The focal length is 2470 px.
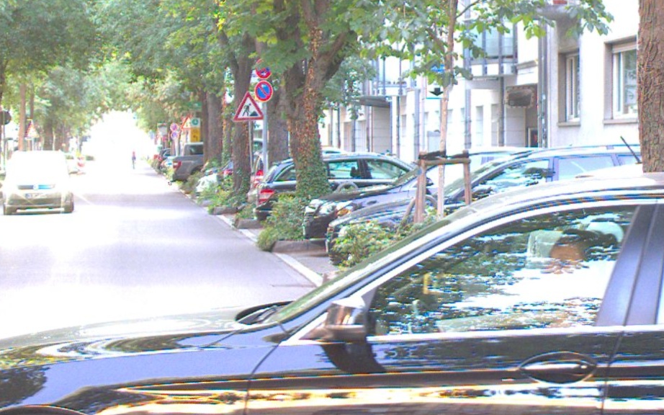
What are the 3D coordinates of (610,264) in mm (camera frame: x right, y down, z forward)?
(884, 182, 7822)

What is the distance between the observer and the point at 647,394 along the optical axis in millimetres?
7569

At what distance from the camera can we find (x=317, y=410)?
25.3 feet

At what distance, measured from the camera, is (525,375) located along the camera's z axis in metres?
7.58

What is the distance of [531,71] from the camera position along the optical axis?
5637 cm

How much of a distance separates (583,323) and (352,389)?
80 cm

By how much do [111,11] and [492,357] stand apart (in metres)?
71.7

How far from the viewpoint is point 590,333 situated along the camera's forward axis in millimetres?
7950

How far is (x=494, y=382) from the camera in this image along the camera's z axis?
7.58 meters

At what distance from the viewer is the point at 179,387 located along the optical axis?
7.76m

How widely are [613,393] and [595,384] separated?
0.20 feet

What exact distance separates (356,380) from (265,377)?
29 centimetres

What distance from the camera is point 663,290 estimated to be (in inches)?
301

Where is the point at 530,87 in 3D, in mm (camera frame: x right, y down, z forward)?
(4623, -2775, 57284)

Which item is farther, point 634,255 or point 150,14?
point 150,14

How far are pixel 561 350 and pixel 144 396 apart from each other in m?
1.32

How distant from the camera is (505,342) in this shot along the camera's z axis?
7717 mm

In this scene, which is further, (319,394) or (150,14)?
(150,14)

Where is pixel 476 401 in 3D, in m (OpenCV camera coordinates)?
(0.44, 0.59, 7.51)

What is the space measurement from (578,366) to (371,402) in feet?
2.12
